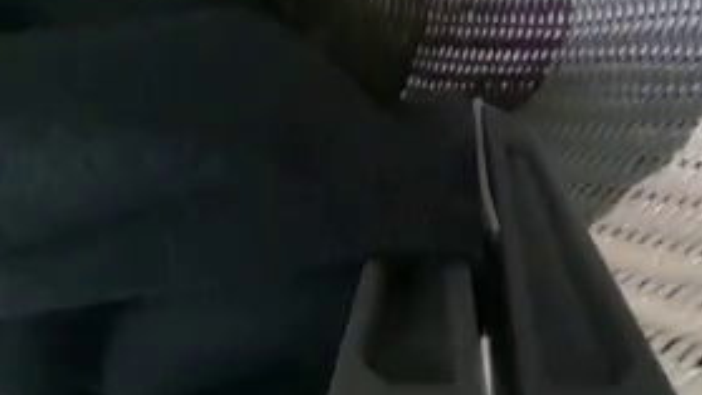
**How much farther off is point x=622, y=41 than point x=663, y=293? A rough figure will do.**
22 cm

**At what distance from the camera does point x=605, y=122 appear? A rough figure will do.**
48 cm

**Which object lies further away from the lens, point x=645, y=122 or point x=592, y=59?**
Point x=592, y=59

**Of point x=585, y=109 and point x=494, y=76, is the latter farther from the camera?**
Yes

